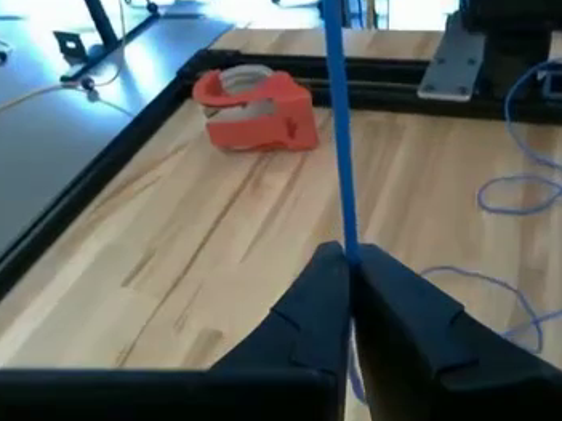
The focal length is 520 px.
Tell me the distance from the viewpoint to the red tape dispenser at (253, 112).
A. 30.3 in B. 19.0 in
B.
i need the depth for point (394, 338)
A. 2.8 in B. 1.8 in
A.
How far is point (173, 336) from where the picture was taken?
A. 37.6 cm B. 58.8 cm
A.
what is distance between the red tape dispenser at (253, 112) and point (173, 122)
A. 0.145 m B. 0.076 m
A.
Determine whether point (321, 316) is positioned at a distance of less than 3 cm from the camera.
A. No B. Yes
A.
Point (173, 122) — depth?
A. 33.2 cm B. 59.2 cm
B.
